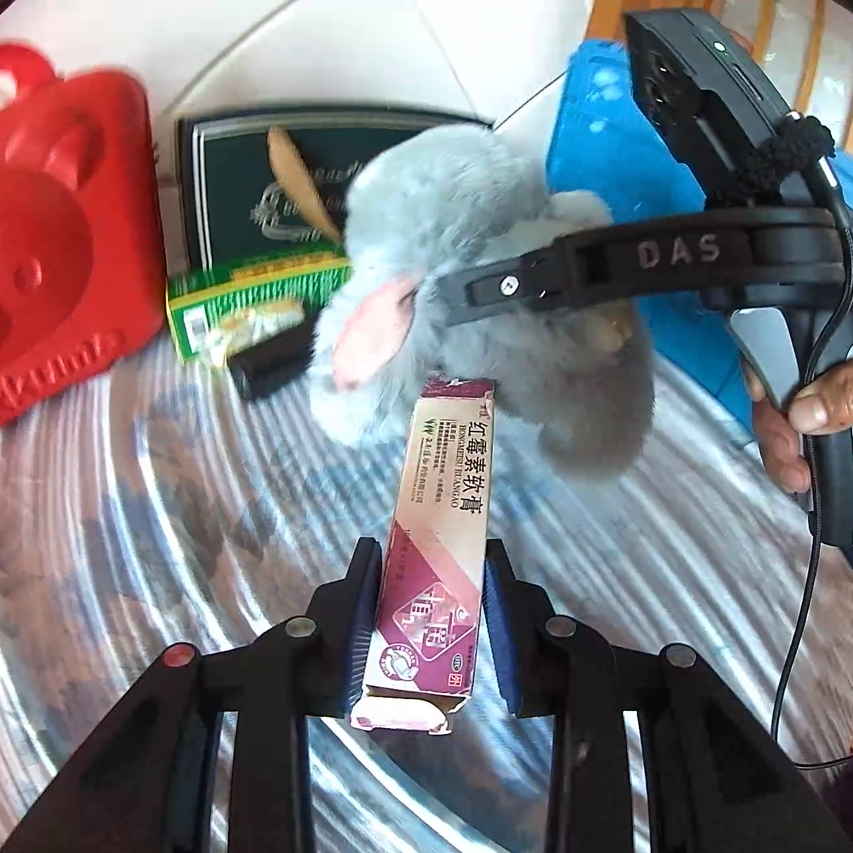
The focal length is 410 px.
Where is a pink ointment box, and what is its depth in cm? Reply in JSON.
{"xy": [447, 522], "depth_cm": 11.3}
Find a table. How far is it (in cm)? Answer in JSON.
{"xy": [97, 562], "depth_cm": 15.6}
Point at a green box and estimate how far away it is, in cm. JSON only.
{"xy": [256, 298], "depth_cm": 27.3}
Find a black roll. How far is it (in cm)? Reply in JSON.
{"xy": [269, 361], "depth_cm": 25.9}
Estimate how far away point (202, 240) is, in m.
0.259
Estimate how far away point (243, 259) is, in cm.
28.5
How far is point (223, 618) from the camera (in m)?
0.157
